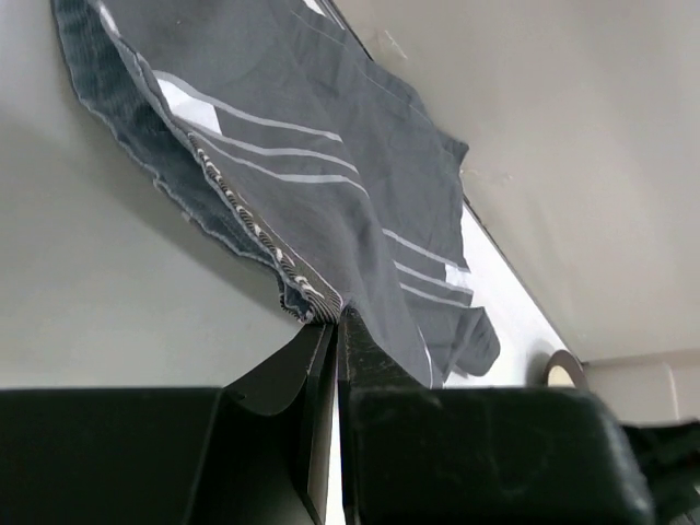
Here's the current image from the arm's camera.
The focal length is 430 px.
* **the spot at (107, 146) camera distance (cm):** 26.9
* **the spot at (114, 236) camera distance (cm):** 25.9
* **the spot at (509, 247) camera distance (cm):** 73.0
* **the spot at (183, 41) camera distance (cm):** 29.8
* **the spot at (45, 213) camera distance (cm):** 23.4
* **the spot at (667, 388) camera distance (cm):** 82.0
